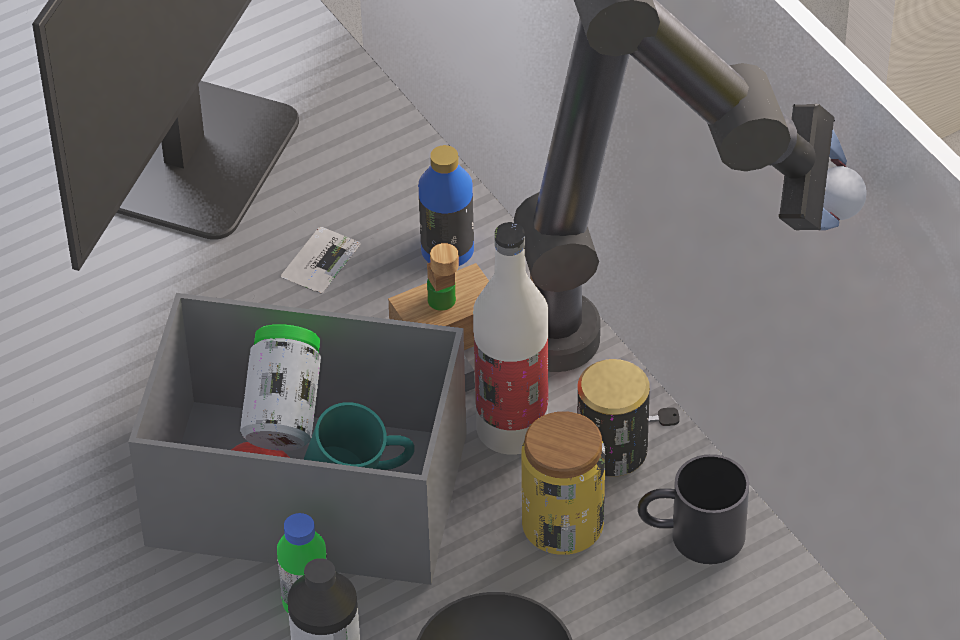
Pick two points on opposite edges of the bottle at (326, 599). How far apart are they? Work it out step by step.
True span ≈ 6.7 cm
Opposite edges: (287, 599), (356, 599)
Span in pixels = 356 − 287 = 69 px
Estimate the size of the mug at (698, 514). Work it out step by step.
True span ≈ 10.6 cm
Opposite edges: (674, 543), (740, 465)
Span in pixels = √((740 − 674)² + (543 − 465)²) = 102 px
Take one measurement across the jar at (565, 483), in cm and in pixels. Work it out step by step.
True span ≈ 8.2 cm
Opposite edges: (522, 483), (604, 483)
Span in pixels = 604 − 522 = 82 px
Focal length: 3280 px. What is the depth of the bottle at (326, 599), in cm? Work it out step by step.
Distance = focal length × true span / span in pixels = 3280 × 6.7 / 69 = 318.5 cm
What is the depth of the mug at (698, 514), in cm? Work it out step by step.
Distance = focal length × true span / span in pixels = 3280 × 10.6 / 102 = 340.9 cm
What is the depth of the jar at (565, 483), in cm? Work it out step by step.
Distance = focal length × true span / span in pixels = 3280 × 8.2 / 82 = 328.0 cm
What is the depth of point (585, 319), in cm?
351.2
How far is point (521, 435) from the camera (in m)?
3.41
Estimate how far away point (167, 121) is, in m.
3.59
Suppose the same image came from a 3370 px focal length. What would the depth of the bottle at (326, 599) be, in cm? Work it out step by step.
Distance = focal length × true span / span in pixels = 3370 × 6.7 / 69 = 327.2 cm
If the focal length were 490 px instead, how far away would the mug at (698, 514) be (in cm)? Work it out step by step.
Distance = focal length × true span / span in pixels = 490 × 10.6 / 102 = 50.9 cm
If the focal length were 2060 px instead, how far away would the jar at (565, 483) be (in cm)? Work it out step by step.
Distance = focal length × true span / span in pixels = 2060 × 8.2 / 82 = 206.0 cm
